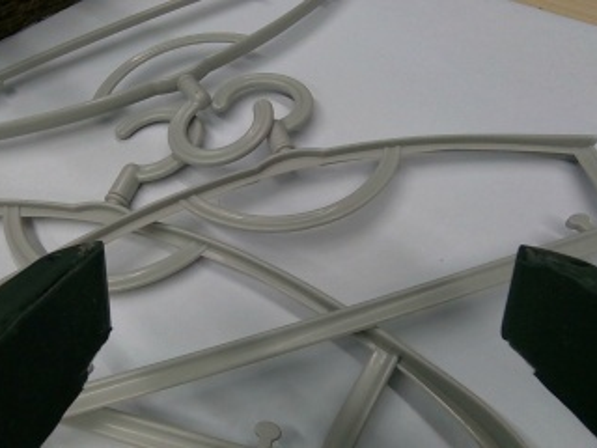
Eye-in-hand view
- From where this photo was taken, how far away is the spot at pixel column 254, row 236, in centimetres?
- Looks like 21.5 cm.
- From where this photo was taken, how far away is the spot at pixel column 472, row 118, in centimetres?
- Looks like 26.3 cm.
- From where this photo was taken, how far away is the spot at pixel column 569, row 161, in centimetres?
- Looks like 24.2 cm.
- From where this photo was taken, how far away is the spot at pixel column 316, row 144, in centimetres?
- Looks like 25.2 cm.
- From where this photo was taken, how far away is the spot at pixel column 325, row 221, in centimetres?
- Looks like 21.7 cm.
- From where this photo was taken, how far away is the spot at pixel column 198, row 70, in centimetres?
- Looks like 28.8 cm.
